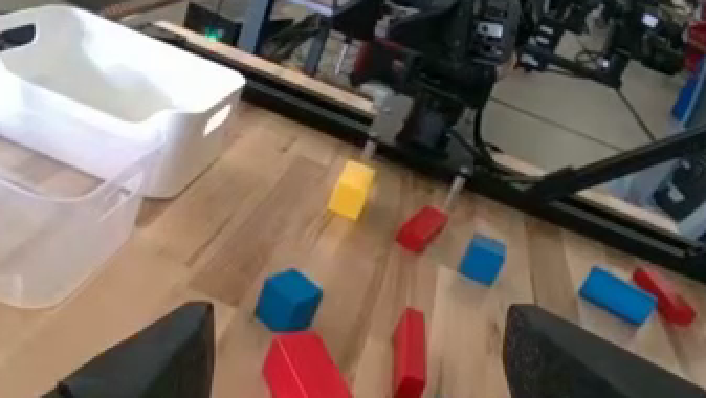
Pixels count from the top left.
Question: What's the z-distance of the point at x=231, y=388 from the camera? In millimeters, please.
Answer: 381 mm

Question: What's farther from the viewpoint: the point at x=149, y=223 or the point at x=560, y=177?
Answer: the point at x=560, y=177

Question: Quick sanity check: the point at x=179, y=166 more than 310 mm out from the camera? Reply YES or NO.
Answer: YES

